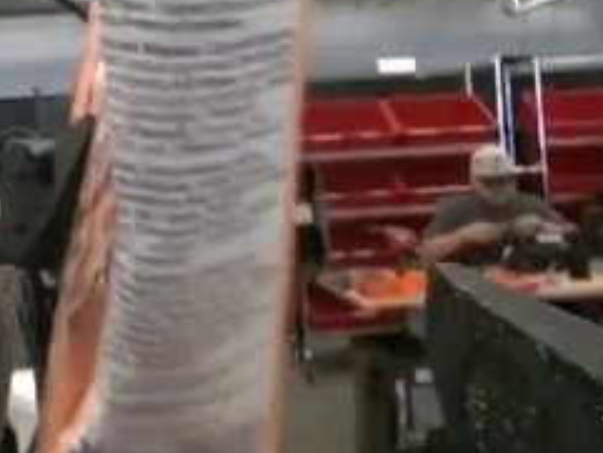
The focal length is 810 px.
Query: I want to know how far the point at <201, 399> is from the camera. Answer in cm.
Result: 17.6
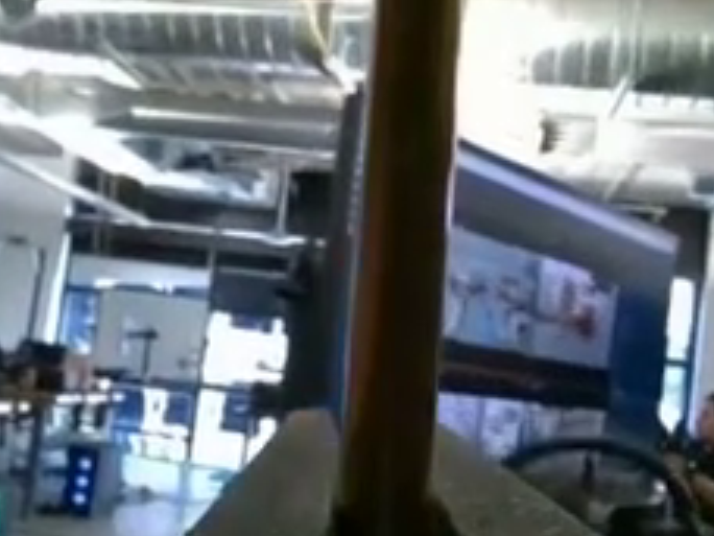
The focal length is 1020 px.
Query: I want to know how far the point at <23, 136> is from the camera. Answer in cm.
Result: 544.6
